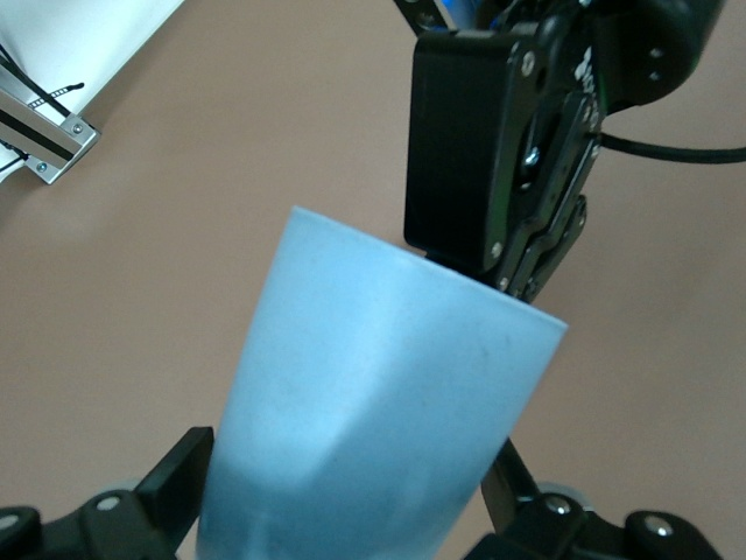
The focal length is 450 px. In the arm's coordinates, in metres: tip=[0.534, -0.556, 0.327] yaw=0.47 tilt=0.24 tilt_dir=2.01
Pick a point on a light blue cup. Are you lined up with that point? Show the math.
Light blue cup: at (387, 378)
Going straight down, the gripper lands at: (348, 455)
Offset right in the image ≈ 0.014 m
Offset up in the image ≈ 0.031 m
Image right, in the arm's axes = (cos(yaw), sin(yaw)) = (cos(0.47), sin(0.47)) = (0.892, 0.453)
Image up, in the arm's axes = (-sin(yaw), cos(yaw)) = (-0.453, 0.892)
Move = offset right × image right + offset up × image up = 0.014 × (0.892, 0.453) + 0.031 × (-0.453, 0.892) = (-0.002, 0.034) m
New position = tip + move = (0.534, -0.556) + (-0.002, 0.034) = (0.532, -0.522) m
Length of the move = √((-0.002)² + 0.034²) = 0.034 m
Lined up (within 0.02 m)? 0.034 ≥ 0.02, so no
